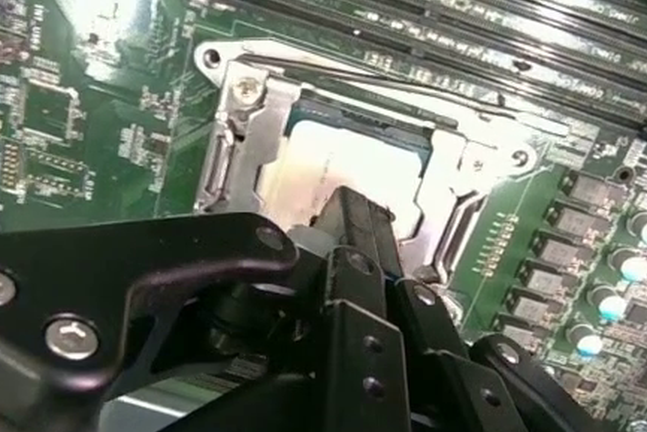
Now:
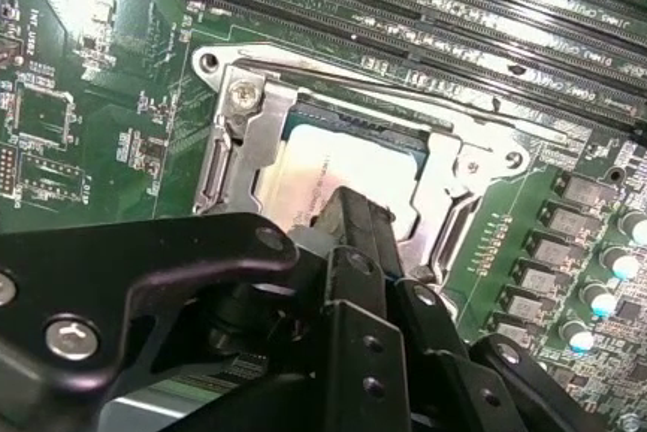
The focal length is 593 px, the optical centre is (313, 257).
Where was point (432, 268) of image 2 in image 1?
[436, 268]
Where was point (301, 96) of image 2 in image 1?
[303, 92]
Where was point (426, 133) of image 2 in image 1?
[430, 130]
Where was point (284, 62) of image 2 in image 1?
[287, 57]
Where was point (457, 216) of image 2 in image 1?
[462, 215]
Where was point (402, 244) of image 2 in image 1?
[405, 243]
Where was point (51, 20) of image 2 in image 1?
[56, 15]
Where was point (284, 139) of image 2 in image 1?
[286, 136]
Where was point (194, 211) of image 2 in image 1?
[197, 208]
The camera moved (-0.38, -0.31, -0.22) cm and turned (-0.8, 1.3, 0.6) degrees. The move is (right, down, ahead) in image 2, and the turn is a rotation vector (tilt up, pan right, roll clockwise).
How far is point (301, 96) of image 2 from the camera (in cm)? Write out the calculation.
Match in image 1: (303, 92)
Lens distortion: small
Corrected for the turn = (303, 92) rotated by (0.8, -1.3, -0.6) degrees = (288, 83)
Disparity in x = 288 - 301 = -13 px
Pixels from centre = 288 - 313 = -25 px
Depth = (focal length · move right - pixels from centre · move ahead) / disparity = (593 · (-0.38) - (-25) · (-0.22)) / (-13) = (-225.34 - 5.5) / (-13) = -230.84 / (-13) = 17.8 cm
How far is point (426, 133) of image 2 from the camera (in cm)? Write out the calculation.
Match in image 1: (430, 130)
Lens distortion: small
Corrected for the turn = (430, 130) rotated by (0.8, -1.3, -0.6) degrees = (415, 121)
Disparity in y = 121 - 133 = -12 px
Pixels from centre = 121 - 257 = -136 px
Depth = (focal length · move down - pixels from centre · move ahead) / disparity = (593 · (-0.31) - (-136) · (-0.22)) / (-12) = (-183.83 - 29.92) / (-12) = -213.75 / (-12) = 17.8 cm
